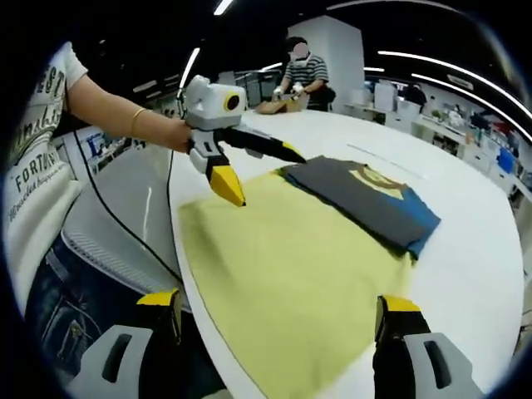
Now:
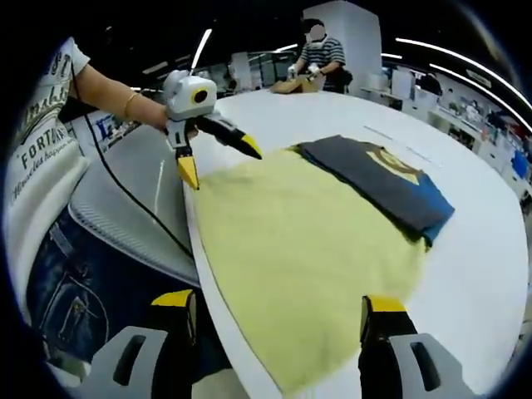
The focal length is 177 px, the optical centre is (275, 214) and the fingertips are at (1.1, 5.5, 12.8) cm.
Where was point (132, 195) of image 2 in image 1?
[121, 222]
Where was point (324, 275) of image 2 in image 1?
[311, 296]
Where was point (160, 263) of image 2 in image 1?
[151, 290]
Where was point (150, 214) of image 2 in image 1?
[138, 241]
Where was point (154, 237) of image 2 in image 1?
[144, 264]
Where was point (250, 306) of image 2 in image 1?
[240, 329]
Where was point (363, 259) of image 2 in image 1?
[349, 279]
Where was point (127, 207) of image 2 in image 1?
[116, 234]
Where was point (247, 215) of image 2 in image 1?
[232, 241]
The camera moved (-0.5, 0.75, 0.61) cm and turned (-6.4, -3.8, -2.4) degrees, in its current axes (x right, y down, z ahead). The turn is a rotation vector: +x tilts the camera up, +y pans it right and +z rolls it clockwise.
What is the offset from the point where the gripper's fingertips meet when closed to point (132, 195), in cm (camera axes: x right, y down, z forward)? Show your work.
In image 1: (121, 222)
Lens distortion: too large to triangulate
Depth by eye ≈ 16.9 cm
Right of the camera ≈ -18.0 cm
Down from the camera ≈ -2.4 cm
From the fingertips = (right, down, depth) - fingertips = (-18.0, -2.4, 16.9) - (1.1, 5.5, 12.8) = (-19.1, -7.9, 4.1) cm
Between the fingers? no
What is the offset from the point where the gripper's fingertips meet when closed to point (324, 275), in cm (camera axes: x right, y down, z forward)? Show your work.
In image 1: (311, 296)
Lens distortion: small
Corrected for the turn = (311, 296) rotated by (6.4, 3.8, 2.4) degrees = (319, 276)
Disparity in x = 319 - 324 = -5 px, too small to triangulate
Depth by eye ≈ 17.4 cm
Right of the camera ≈ 5.2 cm
Down from the camera ≈ 6.5 cm
From the fingertips = (right, down, depth) - fingertips = (5.2, 6.5, 17.4) - (1.1, 5.5, 12.8) = (4.1, 1.0, 4.6) cm
Between the fingers? no
